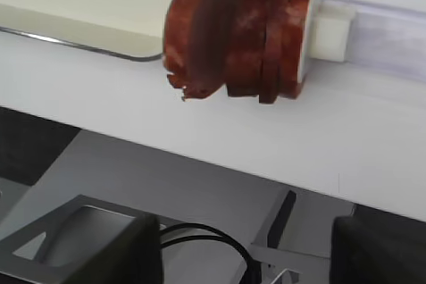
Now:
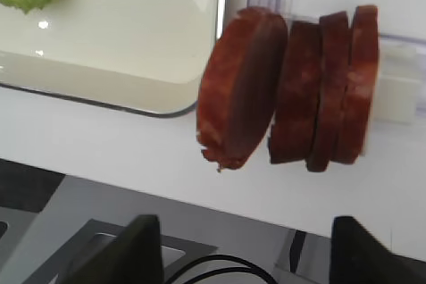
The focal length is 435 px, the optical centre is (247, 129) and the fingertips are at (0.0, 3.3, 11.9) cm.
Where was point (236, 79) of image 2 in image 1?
[196, 10]
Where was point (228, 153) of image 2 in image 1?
[190, 78]
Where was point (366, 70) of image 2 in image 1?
[300, 5]
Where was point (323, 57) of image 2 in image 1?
out of view
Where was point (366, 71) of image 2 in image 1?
[300, 6]
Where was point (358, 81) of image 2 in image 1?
[294, 14]
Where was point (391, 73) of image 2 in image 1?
[325, 15]
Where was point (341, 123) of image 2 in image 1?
[280, 49]
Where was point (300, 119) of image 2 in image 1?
[250, 50]
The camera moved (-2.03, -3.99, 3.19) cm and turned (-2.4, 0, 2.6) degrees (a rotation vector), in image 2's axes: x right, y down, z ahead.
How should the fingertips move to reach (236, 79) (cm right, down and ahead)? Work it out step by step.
In image 1: (196, 10)
Lens distortion: small
With the camera's turn undone = (196, 10) rotated by (2.4, 0, -2.6) degrees = (190, -7)
Parallax in y = -7 − 79 = -86 px
Pixels from centre = -7 − 129 = -136 px
Depth = (focal length × move down − pixels from centre × move ahead) ÷ parallax = (435 × (-3.99) − (-136) × 3.19) ÷ (-86) = (-1735.65 − (-433.84)) ÷ (-86) = -1301.81 ÷ (-86) = 15.1 cm
Right of the camera = (x − centre x) × depth ÷ focal length = (236 − 247) × 15.1 ÷ 435 = -0.4 cm
Down from the camera = (y − centre y) × depth ÷ focal length = (79 − 129) × 15.1 ÷ 435 = -1.7 cm
Offset = (right, down, depth) − fingertips = (-0.4, -1.7, 15.1) − (0.0, 3.3, 11.9) = (-0.4, -5.0, 3.2) cm
Would the fingertips close on that exact spot? no
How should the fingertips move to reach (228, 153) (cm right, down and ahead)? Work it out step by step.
In image 1: (190, 78)
Lens distortion: small
With the camera's turn undone = (190, 78) rotated by (2.4, 0, -2.6) degrees = (187, 62)
Parallax in y = 62 − 153 = -91 px
Pixels from centre = 62 − 129 = -67 px
Depth = (focal length × move down − pixels from centre × move ahead) ÷ parallax = (435 × (-3.99) − (-67) × 3.19) ÷ (-91) = (-1735.65 − (-213.73)) ÷ (-91) = -1521.92 ÷ (-91) = 16.7 cm
Right of the camera = (x − centre x) × depth ÷ focal length = (228 − 247) × 16.7 ÷ 435 = -0.7 cm
Down from the camera = (y − centre y) × depth ÷ focal length = (153 − 129) × 16.7 ÷ 435 = 0.9 cm
Offset = (right, down, depth) − fingertips = (-0.7, 0.9, 16.7) − (0.0, 3.3, 11.9) = (-0.7, -2.4, 4.8) cm
Would the fingertips close on that exact spot? no
